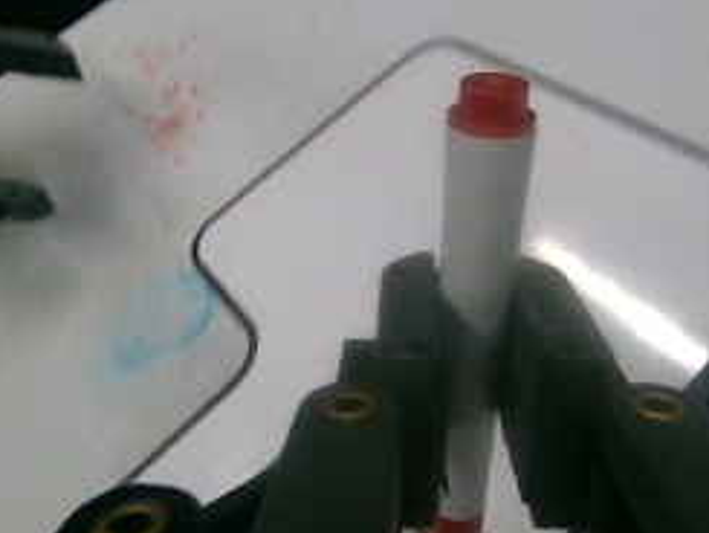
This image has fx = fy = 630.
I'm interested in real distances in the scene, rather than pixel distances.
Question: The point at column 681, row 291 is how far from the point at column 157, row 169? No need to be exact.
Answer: 0.26 m

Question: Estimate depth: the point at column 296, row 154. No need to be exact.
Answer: 0.30 m

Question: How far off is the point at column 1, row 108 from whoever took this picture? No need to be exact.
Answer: 0.44 m

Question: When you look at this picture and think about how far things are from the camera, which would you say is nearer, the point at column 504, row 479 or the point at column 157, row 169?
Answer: the point at column 504, row 479

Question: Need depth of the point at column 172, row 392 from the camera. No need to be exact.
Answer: 0.25 m

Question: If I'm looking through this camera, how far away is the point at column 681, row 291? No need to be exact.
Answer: 0.19 m

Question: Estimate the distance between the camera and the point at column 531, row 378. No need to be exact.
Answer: 0.08 m

